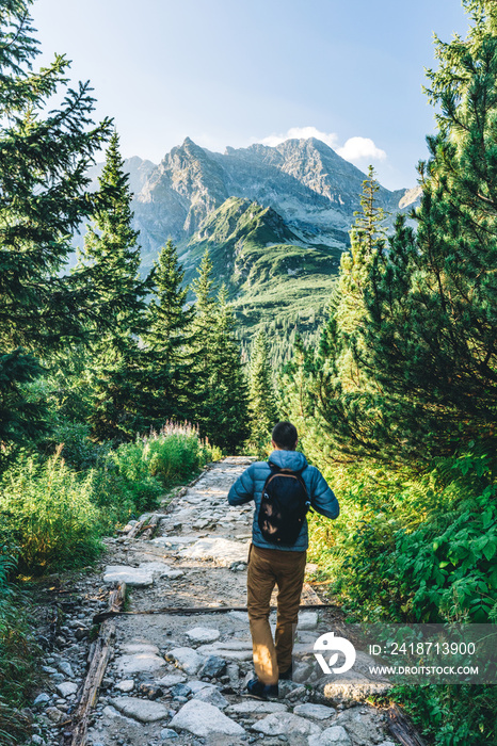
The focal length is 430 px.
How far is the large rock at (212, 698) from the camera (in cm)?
337.7
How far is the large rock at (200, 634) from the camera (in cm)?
444.5
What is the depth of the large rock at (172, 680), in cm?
361.9
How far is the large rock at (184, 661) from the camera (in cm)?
393.9
